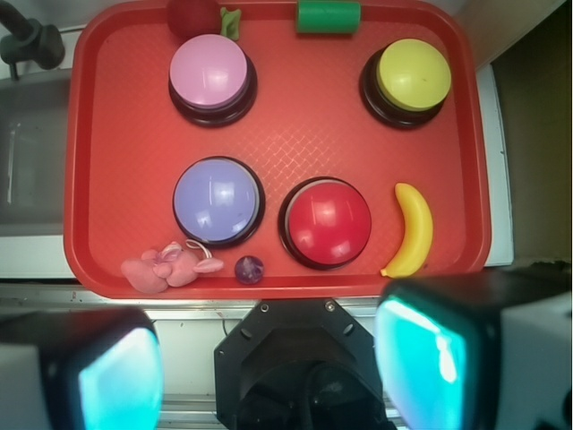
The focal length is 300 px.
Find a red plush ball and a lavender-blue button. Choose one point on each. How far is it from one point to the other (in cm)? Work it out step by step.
Red plush ball: pixel (194, 15), depth: about 26.3 cm
Lavender-blue button: pixel (218, 201), depth: about 25.5 cm
Offset across the image: about 17.5 cm
Depth offset = 26.3 - 25.5 = 0.8 cm
Total distance = sqrt(offset across the image^2 + depth offset^2) = sqrt(17.5^2 + 0.8^2) = 17.5 cm
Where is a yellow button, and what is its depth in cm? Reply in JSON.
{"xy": [414, 76], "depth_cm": 26.1}
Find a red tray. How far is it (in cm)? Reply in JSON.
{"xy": [304, 134], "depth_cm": 29.4}
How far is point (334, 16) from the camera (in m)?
0.279
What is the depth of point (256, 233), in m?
0.286
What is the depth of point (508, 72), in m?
0.293
